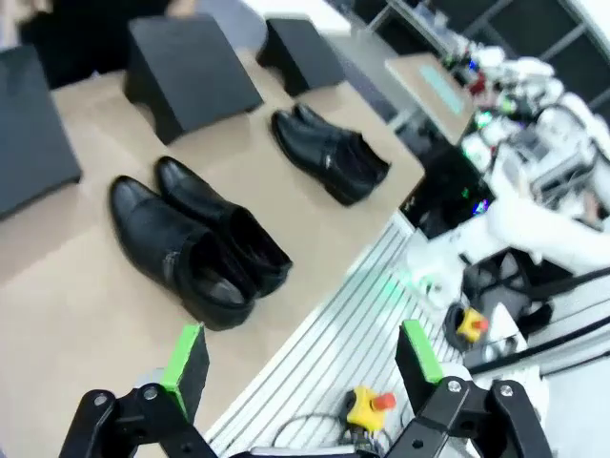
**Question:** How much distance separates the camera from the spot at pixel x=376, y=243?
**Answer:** 96.5 cm, roughly.

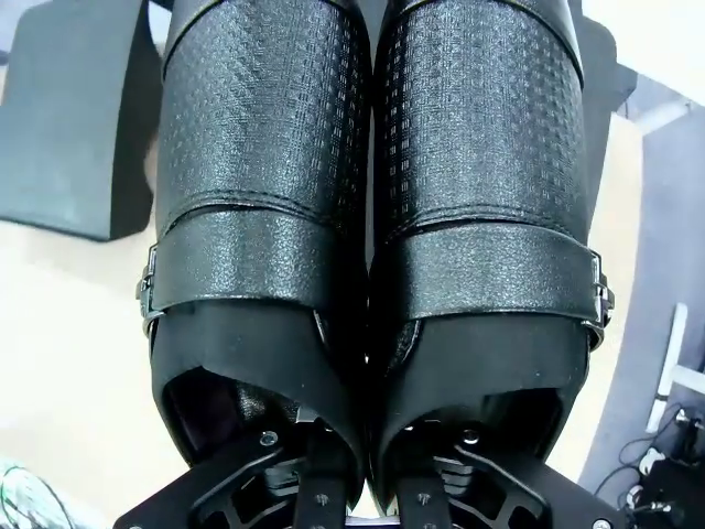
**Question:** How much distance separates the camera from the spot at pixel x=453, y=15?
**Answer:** 10.4 cm, roughly.

